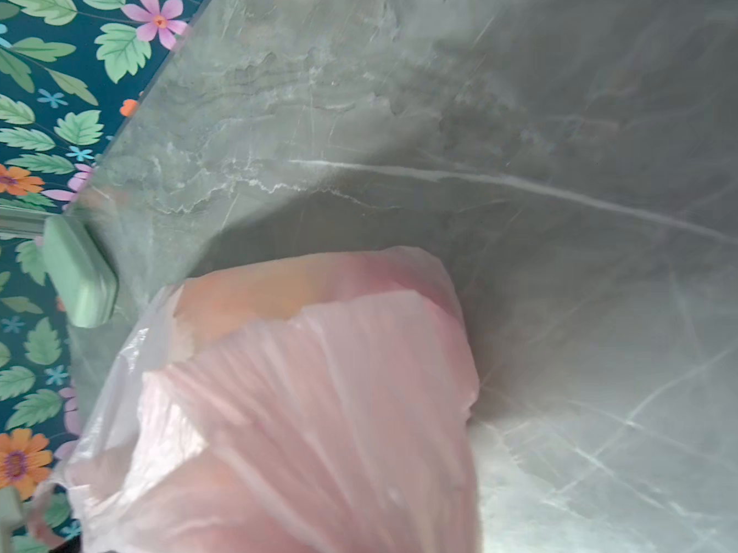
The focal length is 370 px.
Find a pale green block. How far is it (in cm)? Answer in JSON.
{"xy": [79, 275], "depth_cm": 45.3}
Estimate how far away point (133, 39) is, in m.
0.389
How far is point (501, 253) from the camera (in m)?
0.183
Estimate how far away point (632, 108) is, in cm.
15.0
